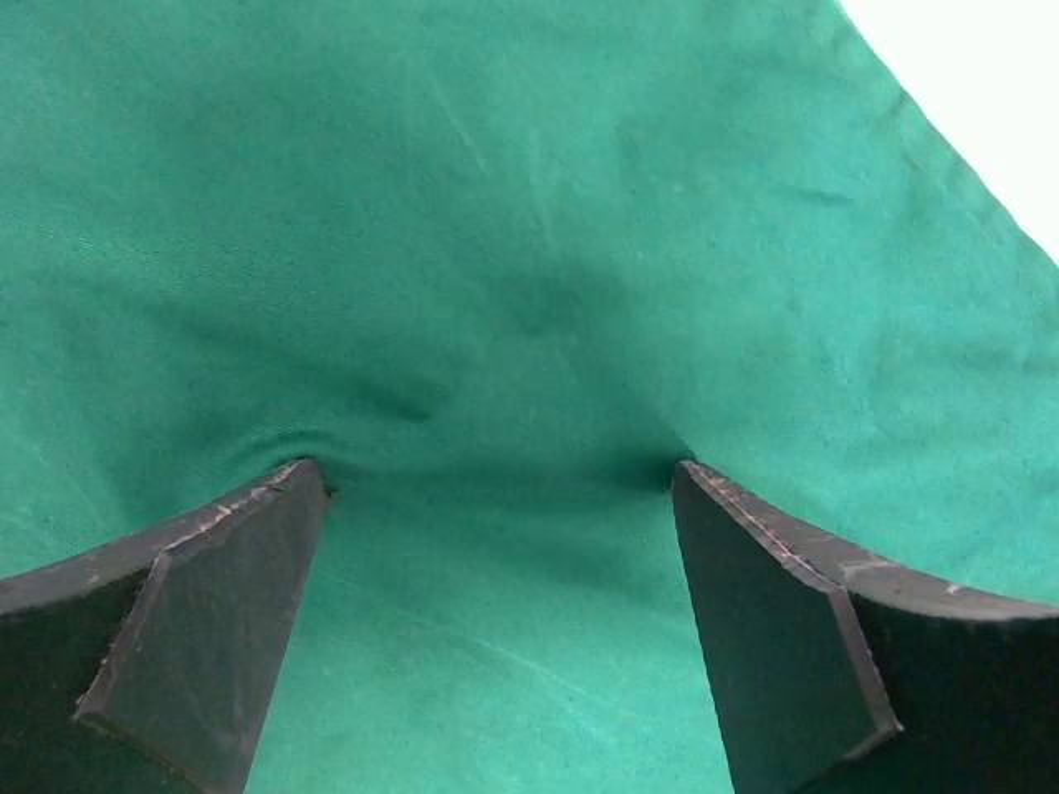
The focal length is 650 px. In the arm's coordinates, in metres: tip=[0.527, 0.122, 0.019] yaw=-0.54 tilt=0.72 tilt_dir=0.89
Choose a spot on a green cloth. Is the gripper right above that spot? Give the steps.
Green cloth: pixel (493, 257)
Spot straight below the gripper: (491, 467)
Error right in the picture ≈ 0.001 m
Error up in the picture ≈ 0.049 m
Picture right, in the arm's axes = (cos(yaw), sin(yaw)) = (cos(-0.54), sin(-0.54)) = (0.858, -0.514)
Picture up, in the arm's axes = (-sin(yaw), cos(yaw)) = (0.514, 0.858)
Move = error right × picture right + error up × picture up = 0.001 × (0.858, -0.514) + 0.049 × (0.514, 0.858) = (0.026, 0.042) m
Goal = tip + move = (0.527, 0.122) + (0.026, 0.042) = (0.553, 0.164) m
Length of the move = √(0.026² + 0.042²) = 0.049 m
Lined up (within 0.02 m)? 0.049 ≥ 0.02, so no
